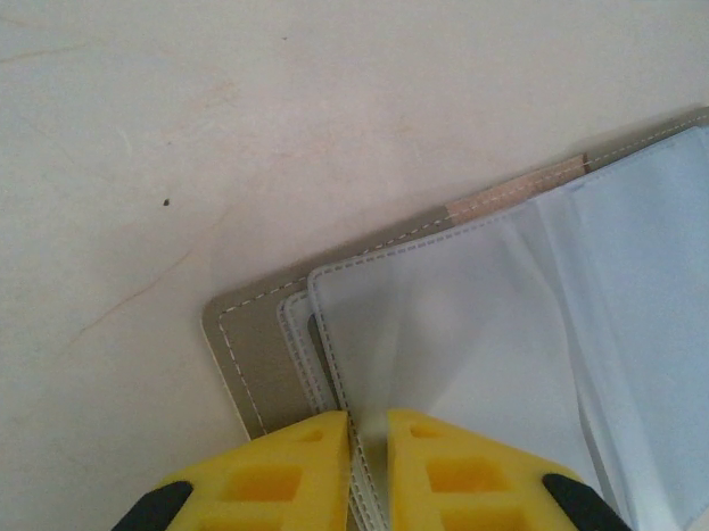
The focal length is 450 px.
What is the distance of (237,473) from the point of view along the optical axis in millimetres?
67

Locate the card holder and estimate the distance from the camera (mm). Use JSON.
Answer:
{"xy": [250, 335], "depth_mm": 87}

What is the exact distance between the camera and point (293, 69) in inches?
3.54

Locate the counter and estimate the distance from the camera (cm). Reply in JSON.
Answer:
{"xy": [166, 107], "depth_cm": 8.2}

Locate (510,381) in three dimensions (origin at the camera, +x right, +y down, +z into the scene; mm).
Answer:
(36, 27, 103)

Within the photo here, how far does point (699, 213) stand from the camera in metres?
0.124

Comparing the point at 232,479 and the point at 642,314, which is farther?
the point at 642,314

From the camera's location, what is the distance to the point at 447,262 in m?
0.098

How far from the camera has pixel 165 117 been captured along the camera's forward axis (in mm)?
82

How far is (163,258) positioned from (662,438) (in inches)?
5.28

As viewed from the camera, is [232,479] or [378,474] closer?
[232,479]

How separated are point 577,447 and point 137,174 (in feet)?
0.383

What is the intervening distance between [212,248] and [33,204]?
3.0cm

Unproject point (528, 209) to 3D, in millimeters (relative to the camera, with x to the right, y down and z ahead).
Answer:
(42, -13, 106)

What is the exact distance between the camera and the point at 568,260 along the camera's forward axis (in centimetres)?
10.9

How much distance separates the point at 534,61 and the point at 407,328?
74 millimetres

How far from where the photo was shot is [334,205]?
9.4 centimetres

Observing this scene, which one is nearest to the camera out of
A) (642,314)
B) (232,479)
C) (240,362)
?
(232,479)

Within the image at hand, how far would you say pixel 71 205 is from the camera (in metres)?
0.078
